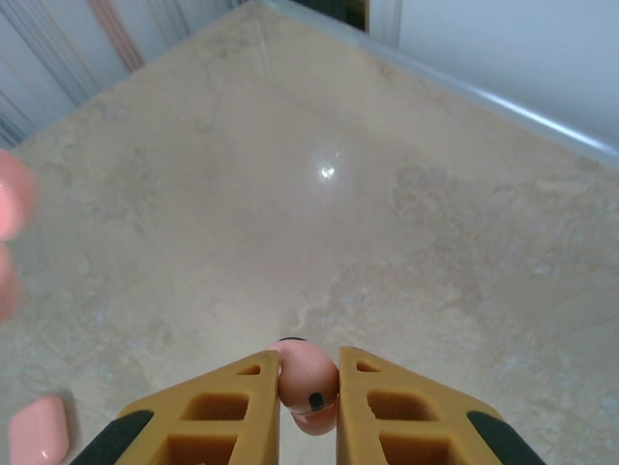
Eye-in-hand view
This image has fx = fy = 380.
What depth would a depth sensor at the camera report for pixel (274,426)? Answer in centimeters. Reply in plain English.
=> Depth: 6.8 cm.
Pixel (482,176) or the earbud near (308,383), which one's closer? Reply in plain English.
=> It's the earbud near (308,383).
Would you say pixel (355,242) or pixel (394,48) is farther from the camera? Reply in plain English.
=> My answer is pixel (394,48).
